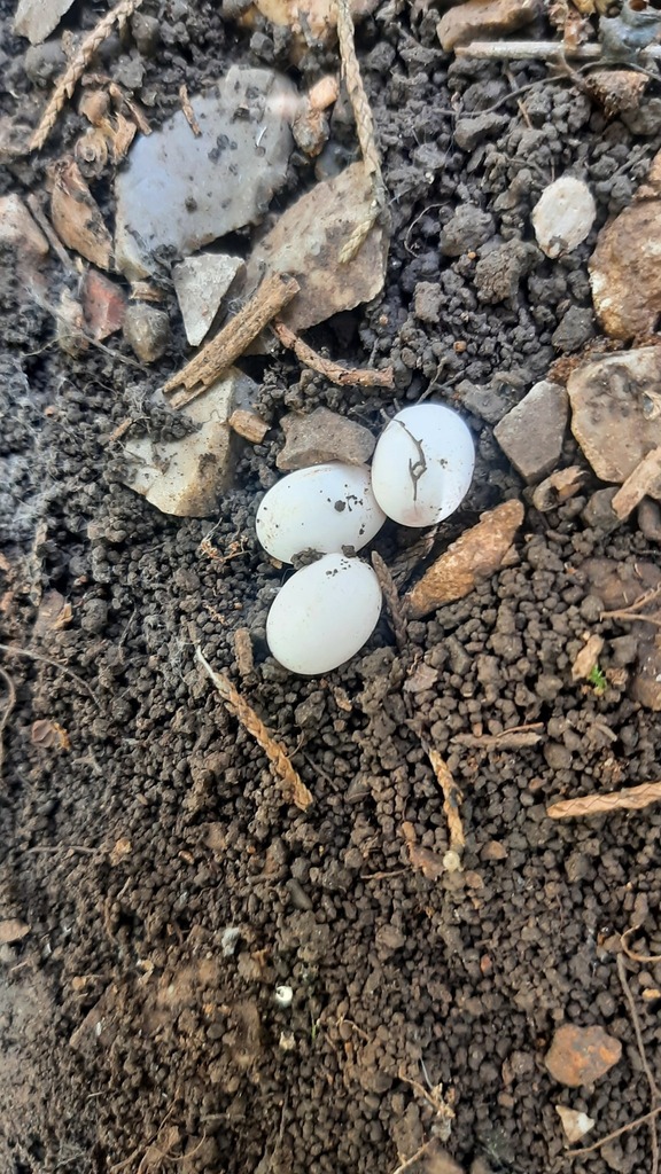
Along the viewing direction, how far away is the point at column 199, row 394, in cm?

10.2

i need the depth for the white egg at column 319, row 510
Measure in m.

0.090

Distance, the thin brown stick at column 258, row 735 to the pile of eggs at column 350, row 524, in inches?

1.0

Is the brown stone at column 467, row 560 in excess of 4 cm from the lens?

Yes

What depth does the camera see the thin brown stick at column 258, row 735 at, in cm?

8.9

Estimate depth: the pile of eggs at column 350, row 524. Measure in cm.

9.1

